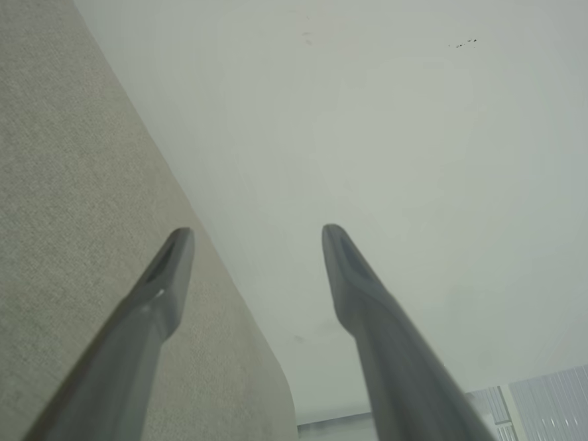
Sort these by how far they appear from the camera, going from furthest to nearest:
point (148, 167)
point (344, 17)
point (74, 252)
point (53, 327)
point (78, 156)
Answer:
point (344, 17) > point (148, 167) > point (78, 156) > point (74, 252) > point (53, 327)

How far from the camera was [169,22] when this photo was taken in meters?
0.497

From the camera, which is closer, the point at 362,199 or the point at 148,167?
the point at 148,167

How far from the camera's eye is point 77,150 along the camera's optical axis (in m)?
0.248

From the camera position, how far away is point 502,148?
27.51 inches

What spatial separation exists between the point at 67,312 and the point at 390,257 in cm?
74.2

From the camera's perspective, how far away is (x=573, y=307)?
0.997 meters

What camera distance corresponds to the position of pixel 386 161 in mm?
683

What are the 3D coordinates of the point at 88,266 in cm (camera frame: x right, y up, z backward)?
(-14.8, -3.3, -22.3)

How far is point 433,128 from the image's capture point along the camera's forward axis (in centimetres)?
65.7

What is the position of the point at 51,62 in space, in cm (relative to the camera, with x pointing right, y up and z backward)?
(-20.1, 13.2, -24.8)

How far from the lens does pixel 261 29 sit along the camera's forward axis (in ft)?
1.707

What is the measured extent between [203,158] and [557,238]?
0.904 m

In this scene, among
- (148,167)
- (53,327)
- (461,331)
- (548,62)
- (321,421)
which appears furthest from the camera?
(321,421)

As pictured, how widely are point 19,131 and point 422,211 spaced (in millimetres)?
741

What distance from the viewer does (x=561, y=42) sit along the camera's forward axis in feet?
1.949

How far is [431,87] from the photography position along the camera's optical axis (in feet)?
2.003

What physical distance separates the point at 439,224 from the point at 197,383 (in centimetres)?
66.4

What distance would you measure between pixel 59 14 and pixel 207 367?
38.6 centimetres

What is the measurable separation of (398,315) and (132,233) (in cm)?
27.4

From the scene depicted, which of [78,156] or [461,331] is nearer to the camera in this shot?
[78,156]

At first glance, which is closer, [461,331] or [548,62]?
[548,62]

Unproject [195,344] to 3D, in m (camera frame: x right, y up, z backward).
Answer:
(-0.104, -0.132, -0.340)
